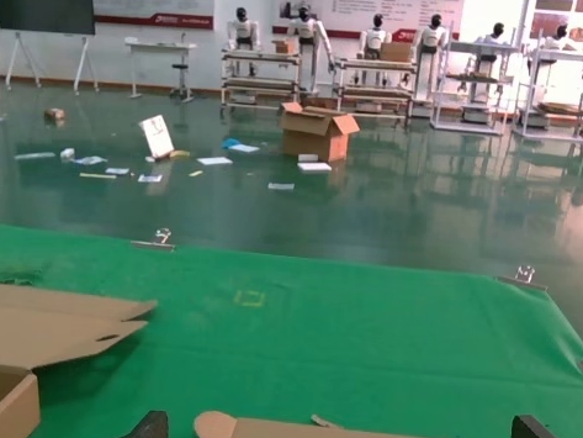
Of the point at (441, 37) and the point at (81, 219), the camera is closer to the point at (81, 219).
The estimated distance from the point at (234, 100) to the point at (49, 28) is 2.67 m.
The point at (234, 100) is at a depth of 6.22 m.
Between the point at (253, 103) and the point at (4, 141), the one more in the foreground is the point at (4, 141).
The point at (49, 28) has a depth from the camera of 6.46 m.
